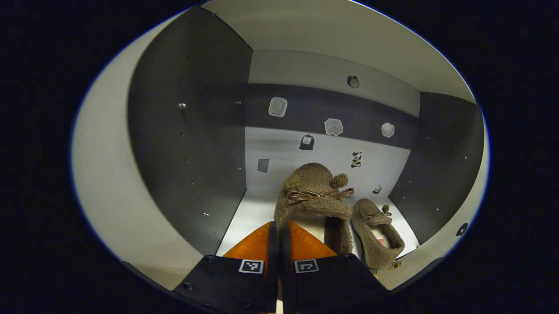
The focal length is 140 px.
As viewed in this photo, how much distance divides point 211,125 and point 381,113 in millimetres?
396

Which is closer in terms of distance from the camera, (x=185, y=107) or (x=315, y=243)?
(x=315, y=243)

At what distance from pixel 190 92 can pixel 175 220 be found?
6.45 inches

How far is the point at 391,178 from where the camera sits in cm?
36.6

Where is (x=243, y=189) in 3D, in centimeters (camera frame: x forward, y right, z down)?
(38.8, -10.1, 9.9)

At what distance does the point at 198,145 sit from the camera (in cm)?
15.9

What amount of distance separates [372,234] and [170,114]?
14.61 inches

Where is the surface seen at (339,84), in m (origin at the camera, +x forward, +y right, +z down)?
(0.265, 0.147, -0.204)

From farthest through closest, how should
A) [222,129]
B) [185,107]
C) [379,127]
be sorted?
[379,127] → [222,129] → [185,107]

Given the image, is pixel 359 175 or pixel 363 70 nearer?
pixel 363 70

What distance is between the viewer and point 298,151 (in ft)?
1.162

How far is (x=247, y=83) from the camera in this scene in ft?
0.918

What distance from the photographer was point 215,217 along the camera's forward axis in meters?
0.219

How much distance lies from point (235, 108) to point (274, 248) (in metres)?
0.270

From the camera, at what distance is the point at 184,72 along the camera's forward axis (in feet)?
0.302

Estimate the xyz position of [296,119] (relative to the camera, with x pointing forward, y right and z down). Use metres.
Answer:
(0.317, 0.045, -0.107)

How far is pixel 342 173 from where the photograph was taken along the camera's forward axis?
0.372 m

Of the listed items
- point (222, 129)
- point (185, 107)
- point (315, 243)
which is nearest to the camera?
point (315, 243)

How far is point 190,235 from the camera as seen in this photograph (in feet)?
0.446

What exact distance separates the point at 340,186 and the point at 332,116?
22.2 cm

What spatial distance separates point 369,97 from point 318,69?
151mm

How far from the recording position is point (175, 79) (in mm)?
85
